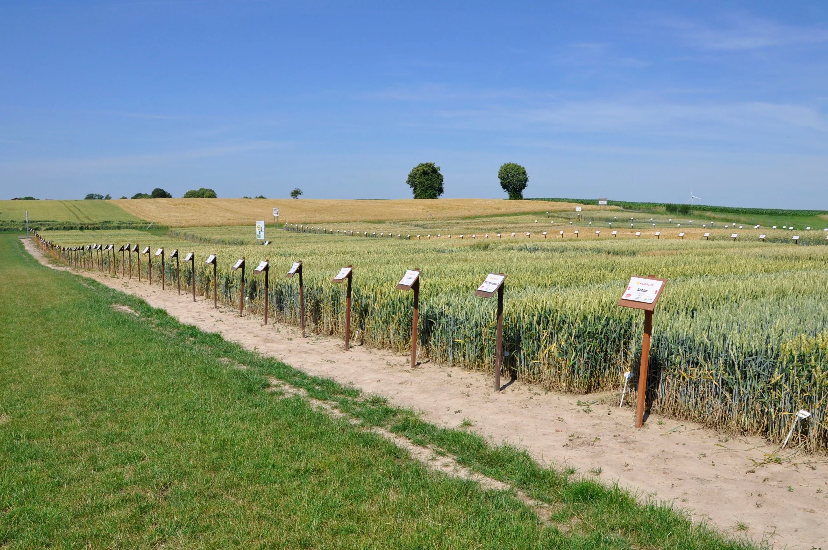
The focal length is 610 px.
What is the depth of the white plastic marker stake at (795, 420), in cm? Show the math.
Endpoints: (809, 412), (780, 447)
True span ≈ 43.9 cm
Span in the image = sqrt((809 - 780)^2 + (447 - 412)^2) = 45 px
Distance = focal length * true span / span in the image = 610 * 43.9 / 45 = 595.1 cm
